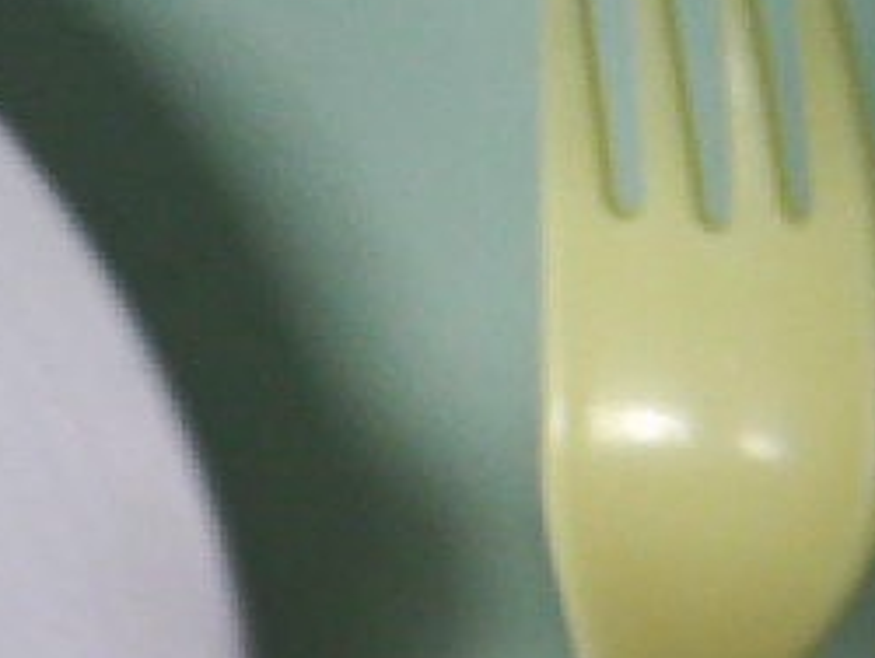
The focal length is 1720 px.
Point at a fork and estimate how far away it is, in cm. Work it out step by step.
Location: (722, 348)
Endpoints: (565, 609), (845, 609)
Size in pixels = 845 - 565 = 280 px
Actual size ≈ 1.8 cm
Depth = focal length * actual size / size in pixels = 1720 * 1.8 / 280 = 11.1 cm
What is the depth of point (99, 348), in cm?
17.7
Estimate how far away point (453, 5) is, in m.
0.188
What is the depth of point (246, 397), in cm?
19.3
